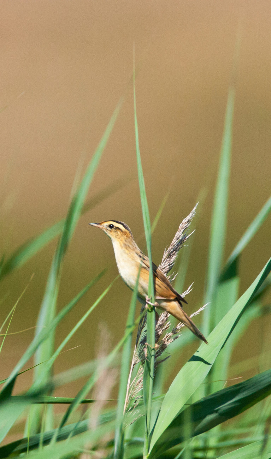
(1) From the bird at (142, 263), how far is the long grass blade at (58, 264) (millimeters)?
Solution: ~143 mm
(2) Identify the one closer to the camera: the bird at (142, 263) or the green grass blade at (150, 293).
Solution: the green grass blade
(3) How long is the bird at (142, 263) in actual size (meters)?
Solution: ~0.136 m
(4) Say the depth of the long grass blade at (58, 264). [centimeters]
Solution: ~41.5 cm
